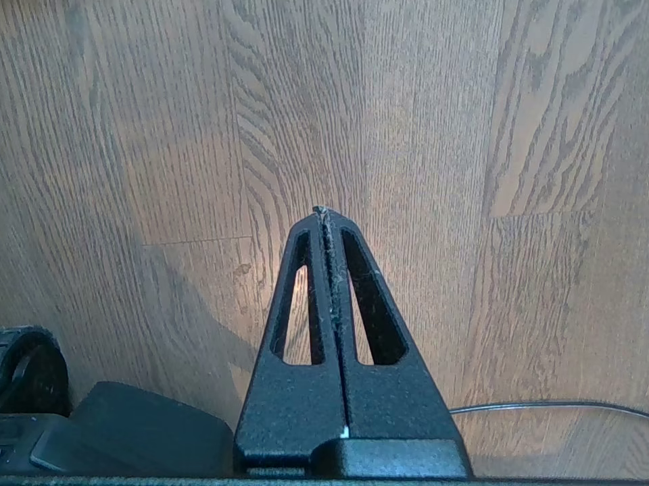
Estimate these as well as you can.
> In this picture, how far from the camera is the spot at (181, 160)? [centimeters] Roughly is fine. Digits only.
43
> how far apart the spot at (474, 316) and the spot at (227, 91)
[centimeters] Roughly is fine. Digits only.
37
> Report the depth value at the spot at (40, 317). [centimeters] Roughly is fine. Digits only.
49
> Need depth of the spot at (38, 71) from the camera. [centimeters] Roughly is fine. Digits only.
39
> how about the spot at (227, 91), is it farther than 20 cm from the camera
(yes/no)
yes
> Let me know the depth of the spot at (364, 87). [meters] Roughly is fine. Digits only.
0.42
